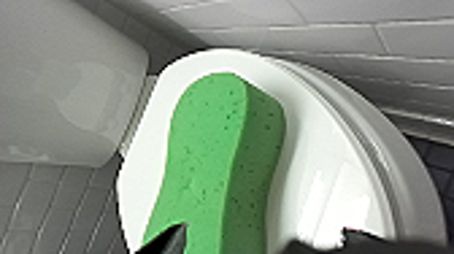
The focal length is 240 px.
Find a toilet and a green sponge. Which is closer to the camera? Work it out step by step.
Toilet: pixel (352, 182), depth ≈ 18.6 cm
Green sponge: pixel (225, 139), depth ≈ 20.7 cm
Compare the depths: 18.6 < 20.7
Closer to the camera: toilet
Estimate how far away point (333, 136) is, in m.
0.205
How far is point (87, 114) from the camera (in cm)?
52.3
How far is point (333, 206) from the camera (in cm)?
19.2
